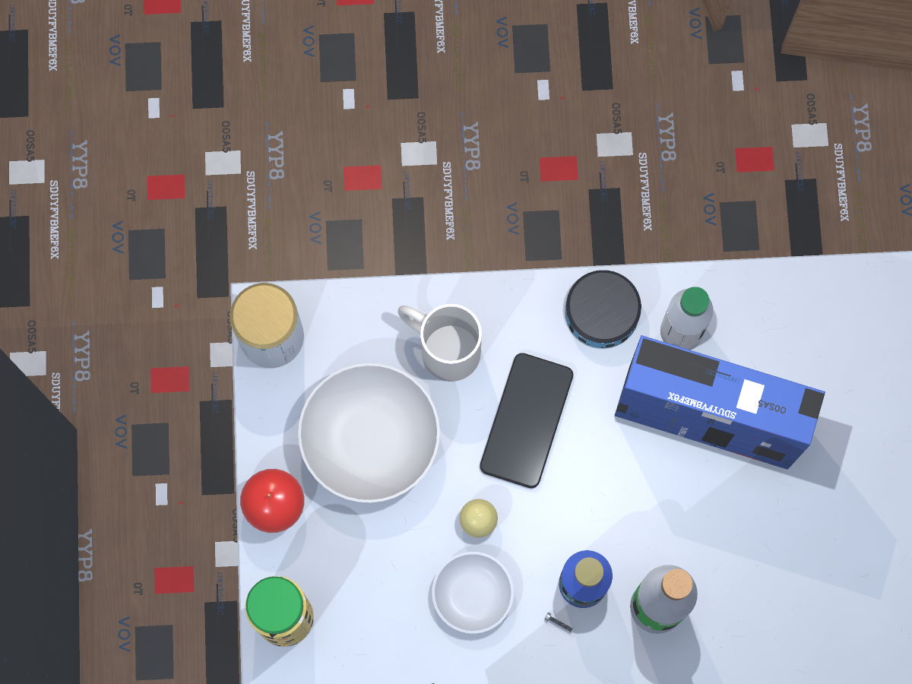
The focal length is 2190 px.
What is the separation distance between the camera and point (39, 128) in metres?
3.50

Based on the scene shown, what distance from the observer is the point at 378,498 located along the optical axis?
241.1 cm

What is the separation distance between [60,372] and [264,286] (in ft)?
3.62

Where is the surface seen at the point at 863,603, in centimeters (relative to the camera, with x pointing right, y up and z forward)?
(45.2, -29.0, 242.7)

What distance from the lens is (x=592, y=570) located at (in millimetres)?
2319

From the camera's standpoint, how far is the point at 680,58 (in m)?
3.52

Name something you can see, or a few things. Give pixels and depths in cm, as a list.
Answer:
- bolt (558, 622): 241.6 cm
- can (267, 324): 238.4 cm

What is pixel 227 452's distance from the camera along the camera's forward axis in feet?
11.10

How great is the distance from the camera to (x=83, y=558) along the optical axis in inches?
131.82

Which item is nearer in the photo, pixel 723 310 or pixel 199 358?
pixel 723 310

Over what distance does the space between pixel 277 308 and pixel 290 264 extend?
106.6cm

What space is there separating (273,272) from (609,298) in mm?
1083

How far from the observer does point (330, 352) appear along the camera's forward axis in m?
2.49

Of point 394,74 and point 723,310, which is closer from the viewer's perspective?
point 723,310

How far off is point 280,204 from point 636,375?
1270mm

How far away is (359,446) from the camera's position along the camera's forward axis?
2.46 meters

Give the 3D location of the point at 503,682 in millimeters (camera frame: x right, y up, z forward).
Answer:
(52, -374, 2409)
